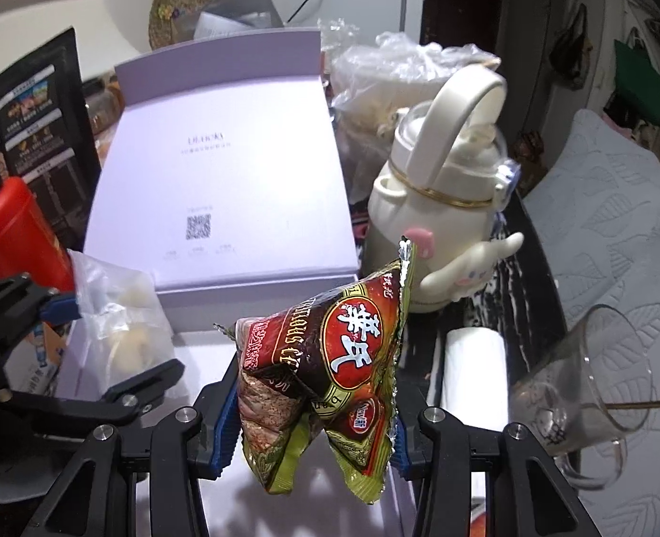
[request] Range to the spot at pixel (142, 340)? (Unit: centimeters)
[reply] 12.9 cm
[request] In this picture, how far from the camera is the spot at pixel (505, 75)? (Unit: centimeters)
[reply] 224.1 cm
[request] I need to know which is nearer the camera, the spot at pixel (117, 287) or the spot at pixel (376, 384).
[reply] The spot at pixel (376, 384)
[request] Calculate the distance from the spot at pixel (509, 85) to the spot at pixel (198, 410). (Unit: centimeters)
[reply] 352.5 cm
